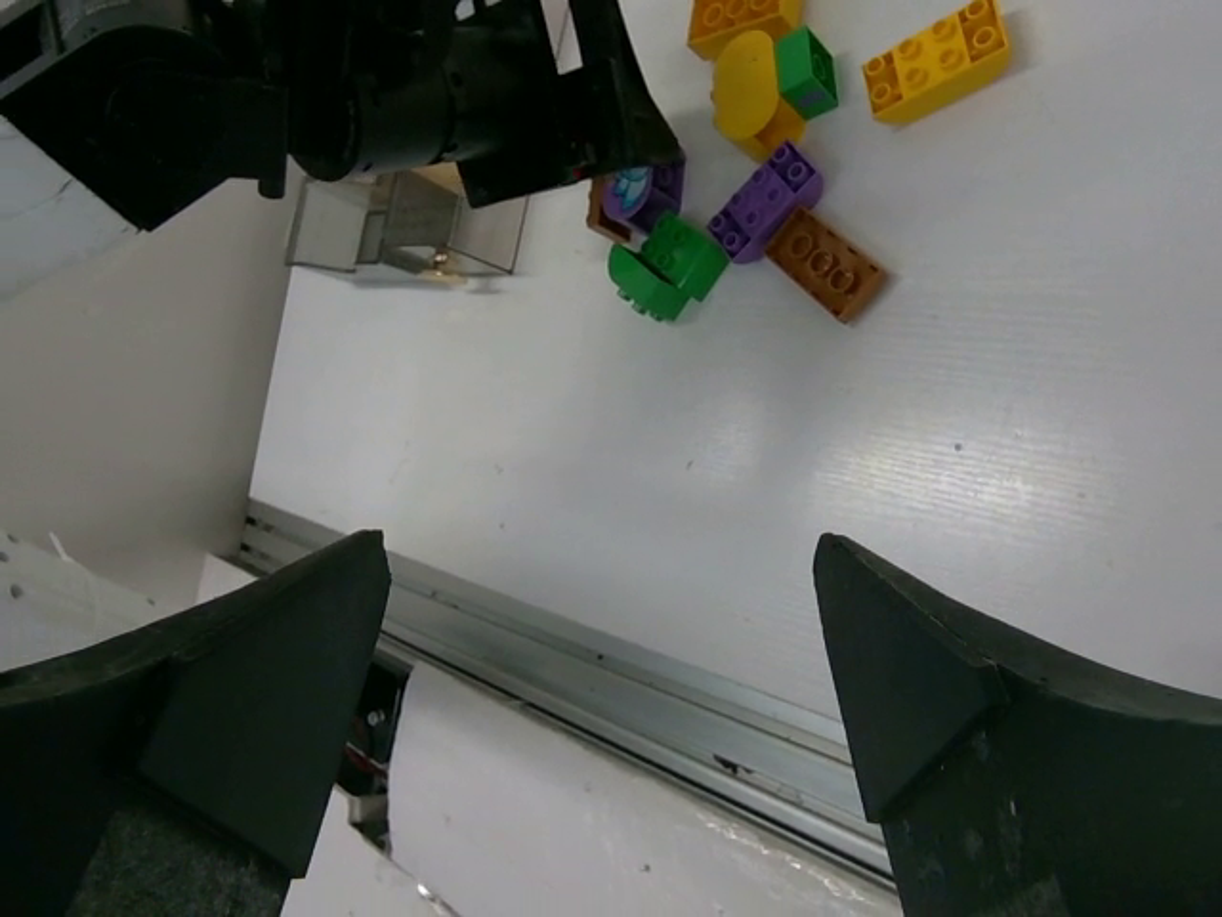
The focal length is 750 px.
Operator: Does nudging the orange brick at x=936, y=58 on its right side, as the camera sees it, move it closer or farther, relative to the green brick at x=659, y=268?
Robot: Closer
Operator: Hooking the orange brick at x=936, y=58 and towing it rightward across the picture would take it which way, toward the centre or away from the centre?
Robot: Away from the centre
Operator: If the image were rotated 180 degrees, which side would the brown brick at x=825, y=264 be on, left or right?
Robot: Left
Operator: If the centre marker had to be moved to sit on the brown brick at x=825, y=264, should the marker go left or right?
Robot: Right
